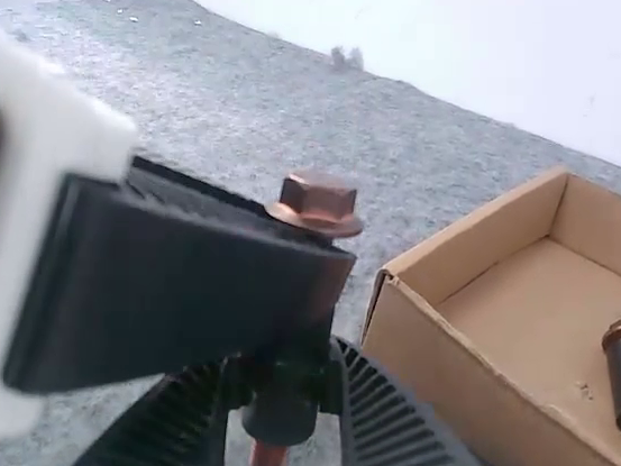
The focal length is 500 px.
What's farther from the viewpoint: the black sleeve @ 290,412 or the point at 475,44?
The point at 475,44.
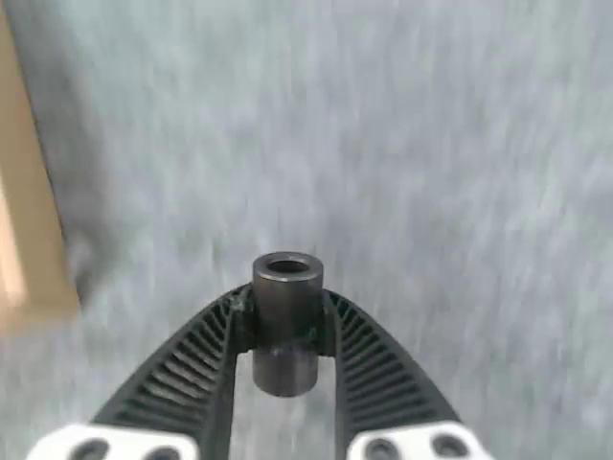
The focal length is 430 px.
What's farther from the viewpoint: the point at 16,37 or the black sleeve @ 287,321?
The point at 16,37.
